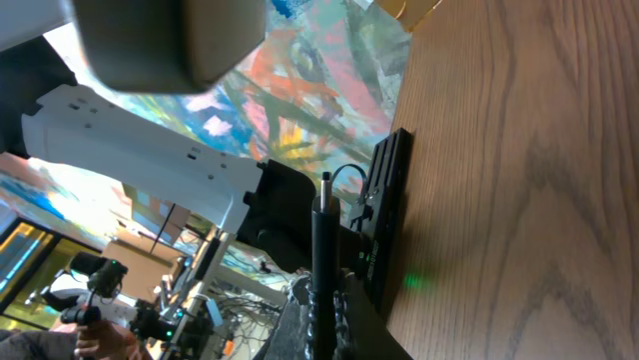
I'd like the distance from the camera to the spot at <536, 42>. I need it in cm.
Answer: Depth: 33.3 cm.
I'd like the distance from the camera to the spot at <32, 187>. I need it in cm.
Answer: Depth: 306.2 cm.
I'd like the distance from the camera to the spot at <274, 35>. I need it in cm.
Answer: Depth: 86.7 cm.
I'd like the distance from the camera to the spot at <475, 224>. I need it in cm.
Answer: Depth: 28.4 cm.
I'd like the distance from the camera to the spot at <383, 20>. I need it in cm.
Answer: Depth: 74.6 cm.
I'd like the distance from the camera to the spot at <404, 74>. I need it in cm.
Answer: Depth: 61.3 cm.
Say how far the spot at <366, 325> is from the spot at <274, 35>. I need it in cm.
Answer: Around 91.0 cm.
